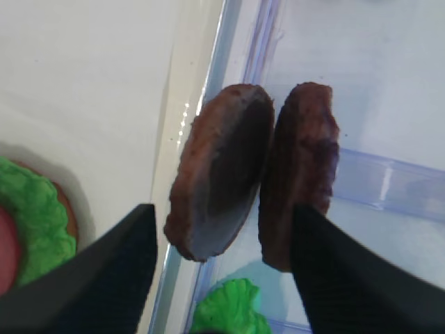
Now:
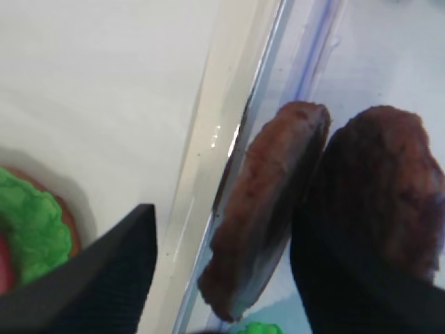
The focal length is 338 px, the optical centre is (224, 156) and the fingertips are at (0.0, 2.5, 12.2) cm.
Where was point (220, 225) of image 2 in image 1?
[174, 181]
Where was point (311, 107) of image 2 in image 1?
[246, 87]
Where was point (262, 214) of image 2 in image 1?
[203, 167]
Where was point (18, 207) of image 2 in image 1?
[20, 191]
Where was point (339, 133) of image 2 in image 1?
[282, 110]
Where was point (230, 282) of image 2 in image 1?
[185, 222]
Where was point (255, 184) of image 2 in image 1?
[196, 145]
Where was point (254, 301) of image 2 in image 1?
[221, 252]
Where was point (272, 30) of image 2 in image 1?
[220, 28]
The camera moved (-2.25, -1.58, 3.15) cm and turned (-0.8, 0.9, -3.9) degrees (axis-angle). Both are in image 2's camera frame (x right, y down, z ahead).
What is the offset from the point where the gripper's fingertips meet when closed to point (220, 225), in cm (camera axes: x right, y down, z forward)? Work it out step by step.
Match in image 1: (174, 181)
Lens distortion: small
Without the rotation = (174, 181) rotated by (0.8, -0.9, 3.9) degrees = (167, 173)
Shift in x = 167 - 220 = -53 px
Pixels from centre = 167 - 224 = -57 px
Depth = (focal length × move right - pixels from centre × move ahead) / shift = (338 × (-2.25) - (-57) × 3.15) / (-53) = (-760.5 - (-179.55)) / (-53) = -580.95 / (-53) = 11.0 cm
Right of the camera = (x - centre x) × depth / focal length = (220 - 224) × 11.0 / 338 = -0.1 cm
Down from the camera = (y - centre y) × depth / focal length = (225 - 156) × 11.0 / 338 = 2.2 cm
Offset = (right, down, depth) - fingertips = (-0.1, 2.2, 11.0) - (0.0, 2.5, 12.2) = (-0.1, -0.3, -1.2) cm
Is that point where the fingertips would close? yes
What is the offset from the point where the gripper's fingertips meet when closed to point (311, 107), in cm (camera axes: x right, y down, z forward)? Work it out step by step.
Match in image 1: (246, 87)
Lens distortion: small
Without the rotation = (246, 87) rotated by (0.8, -0.9, 3.9) degrees = (246, 84)
Shift in x = 246 - 311 = -65 px
Pixels from centre = 246 - 224 = 22 px
Depth = (focal length × move right - pixels from centre × move ahead) / shift = (338 × (-2.25) - 22 × 3.15) / (-65) = (-760.5 - 69.3) / (-65) = -829.8 / (-65) = 12.8 cm
Right of the camera = (x - centre x) × depth / focal length = (311 - 224) × 12.8 / 338 = 3.3 cm
Down from the camera = (y - centre y) × depth / focal length = (107 - 156) × 12.8 / 338 = -1.9 cm
Offset = (right, down, depth) - fingertips = (3.3, -1.9, 12.8) - (0.0, 2.5, 12.2) = (3.3, -4.4, 0.6) cm
Is that point where the fingertips would close? no
